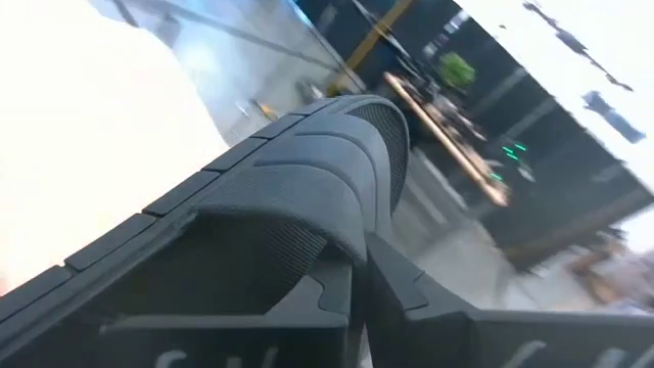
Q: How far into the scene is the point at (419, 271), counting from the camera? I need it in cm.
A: 7.6 centimeters
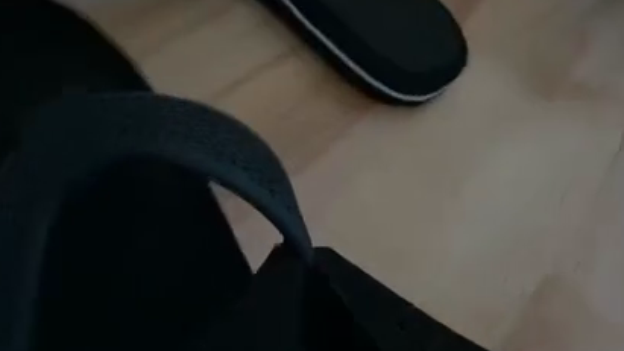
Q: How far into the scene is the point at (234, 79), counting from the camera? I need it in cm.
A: 23.2 centimeters
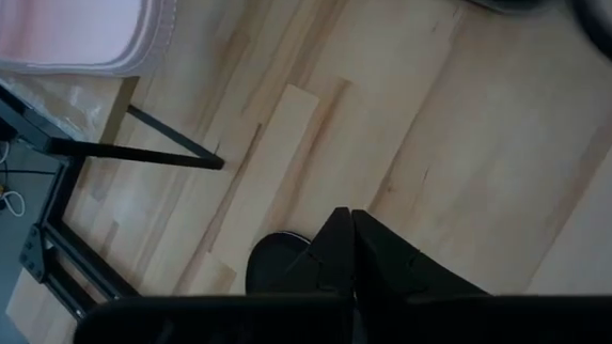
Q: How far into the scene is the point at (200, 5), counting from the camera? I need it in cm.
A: 41.7 centimeters
